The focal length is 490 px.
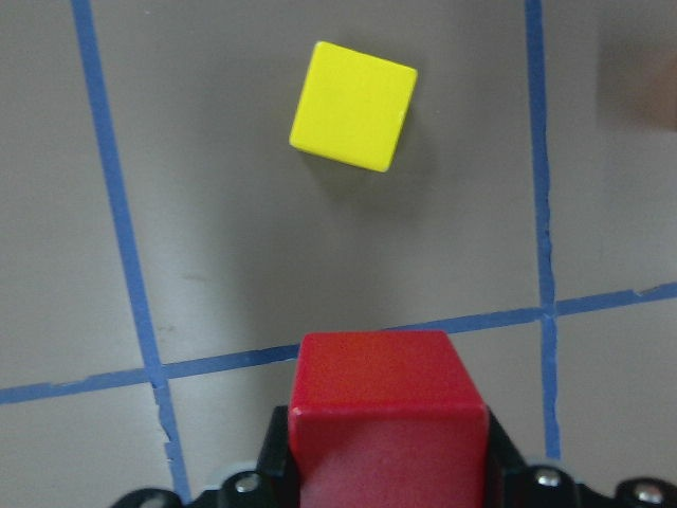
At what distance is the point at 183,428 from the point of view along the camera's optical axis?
0.305 meters

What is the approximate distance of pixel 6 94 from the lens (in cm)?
26.6

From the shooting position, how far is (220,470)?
1.021 ft

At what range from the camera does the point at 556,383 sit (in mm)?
313

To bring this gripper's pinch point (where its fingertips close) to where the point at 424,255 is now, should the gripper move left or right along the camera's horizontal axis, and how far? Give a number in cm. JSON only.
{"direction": "right", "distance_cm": 3.7}

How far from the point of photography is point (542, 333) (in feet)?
1.004

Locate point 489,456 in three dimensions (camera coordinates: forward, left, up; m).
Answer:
(0.122, -0.037, -0.050)

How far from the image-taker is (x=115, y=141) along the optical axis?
0.273 m

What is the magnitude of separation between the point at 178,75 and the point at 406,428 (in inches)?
9.10

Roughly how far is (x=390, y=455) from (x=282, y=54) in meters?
0.223

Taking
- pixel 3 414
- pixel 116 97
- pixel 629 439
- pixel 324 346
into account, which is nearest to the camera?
pixel 324 346

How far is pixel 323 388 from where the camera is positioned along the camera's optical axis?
12.6 cm

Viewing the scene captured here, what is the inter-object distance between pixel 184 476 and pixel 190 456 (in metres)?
0.015

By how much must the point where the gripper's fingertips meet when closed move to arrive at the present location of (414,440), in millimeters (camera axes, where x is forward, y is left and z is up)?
(-41, -5, 13)

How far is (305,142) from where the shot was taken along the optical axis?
0.759 feet

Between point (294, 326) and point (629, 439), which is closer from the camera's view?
point (294, 326)

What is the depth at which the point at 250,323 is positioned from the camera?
296 millimetres

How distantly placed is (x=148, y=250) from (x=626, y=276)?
0.289 metres

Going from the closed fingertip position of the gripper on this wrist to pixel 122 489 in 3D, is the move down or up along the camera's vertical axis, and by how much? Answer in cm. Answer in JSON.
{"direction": "down", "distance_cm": 9.1}

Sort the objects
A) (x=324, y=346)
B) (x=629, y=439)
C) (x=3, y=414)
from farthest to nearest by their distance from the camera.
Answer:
(x=629, y=439)
(x=3, y=414)
(x=324, y=346)

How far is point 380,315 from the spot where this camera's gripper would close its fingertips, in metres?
0.141

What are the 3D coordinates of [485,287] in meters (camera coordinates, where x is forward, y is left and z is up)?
(0.299, -0.088, -0.019)

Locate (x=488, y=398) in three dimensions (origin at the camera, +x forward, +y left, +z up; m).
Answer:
(0.312, -0.093, -0.091)

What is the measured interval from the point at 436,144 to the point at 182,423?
229 mm

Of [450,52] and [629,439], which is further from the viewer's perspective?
[629,439]

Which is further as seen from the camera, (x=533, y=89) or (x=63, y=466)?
(x=63, y=466)

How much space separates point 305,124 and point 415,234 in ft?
0.325
